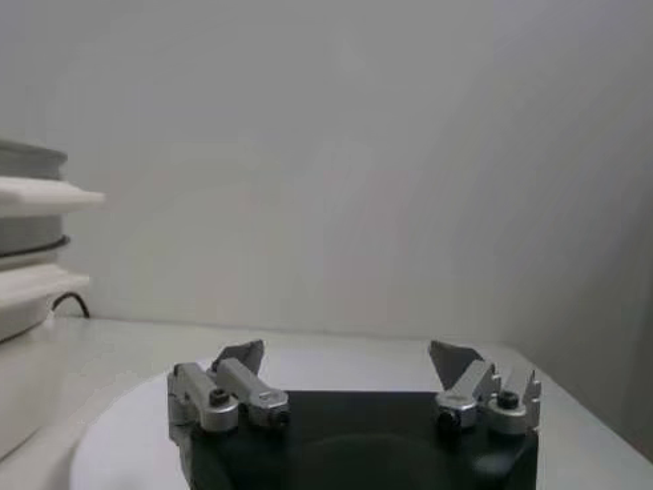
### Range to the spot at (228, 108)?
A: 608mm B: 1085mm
A

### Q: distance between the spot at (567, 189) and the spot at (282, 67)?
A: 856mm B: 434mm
B

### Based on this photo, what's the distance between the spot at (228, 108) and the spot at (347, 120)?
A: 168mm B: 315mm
A

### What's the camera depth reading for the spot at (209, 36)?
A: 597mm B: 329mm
A

